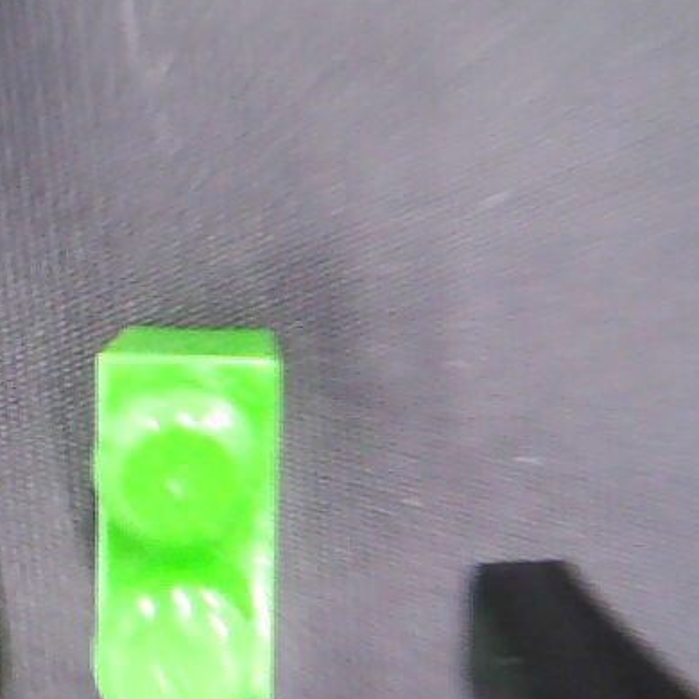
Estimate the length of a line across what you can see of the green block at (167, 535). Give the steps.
Real size ≈ 3.1 cm
Edge pixels: (97, 534), (274, 538)
Size in the image = √((274 - 97)² + (538 - 534)²) = 177 px
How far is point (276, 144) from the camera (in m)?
0.175
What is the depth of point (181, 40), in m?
0.172
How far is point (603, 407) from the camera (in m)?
0.183
